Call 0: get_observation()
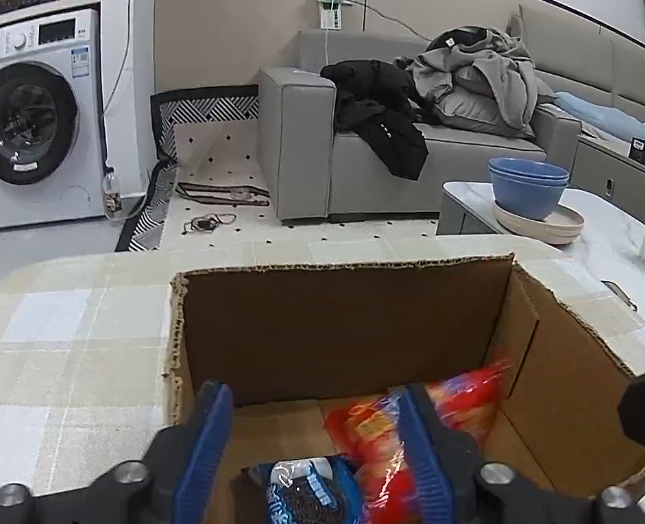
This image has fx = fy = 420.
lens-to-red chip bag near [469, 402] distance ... 22 cm
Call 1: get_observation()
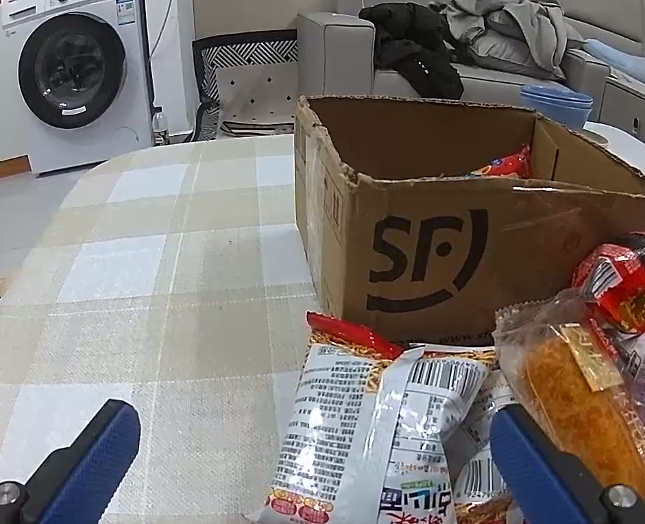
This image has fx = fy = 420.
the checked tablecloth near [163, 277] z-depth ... 36 cm
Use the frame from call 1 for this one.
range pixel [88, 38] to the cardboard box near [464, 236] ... 214 cm
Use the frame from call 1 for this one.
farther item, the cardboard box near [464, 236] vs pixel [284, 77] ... Pixel [284, 77]
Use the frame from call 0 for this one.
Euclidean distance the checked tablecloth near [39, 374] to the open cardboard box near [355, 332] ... 29 cm
